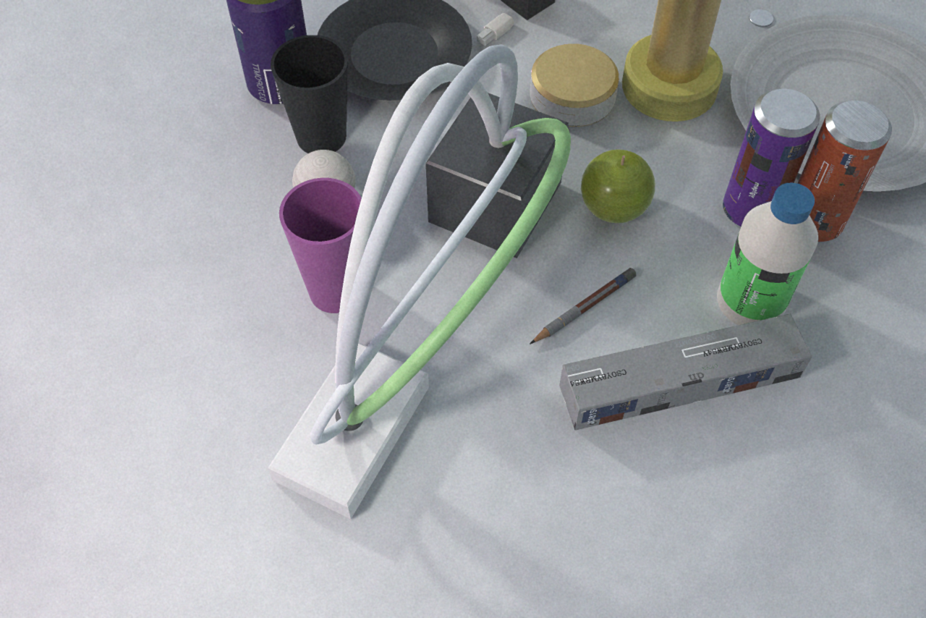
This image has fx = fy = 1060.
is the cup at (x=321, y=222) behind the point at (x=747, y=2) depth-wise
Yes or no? no
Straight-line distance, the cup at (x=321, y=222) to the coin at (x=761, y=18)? 21.2 in
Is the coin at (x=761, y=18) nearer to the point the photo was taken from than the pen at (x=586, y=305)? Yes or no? no
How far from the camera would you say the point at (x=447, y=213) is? 37.1 in
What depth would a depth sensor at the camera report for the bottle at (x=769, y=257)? 32.5 in
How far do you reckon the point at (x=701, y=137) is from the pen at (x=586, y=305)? 9.2 in
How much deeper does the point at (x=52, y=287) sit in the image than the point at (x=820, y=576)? 5.4 in
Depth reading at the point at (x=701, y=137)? 40.4 in
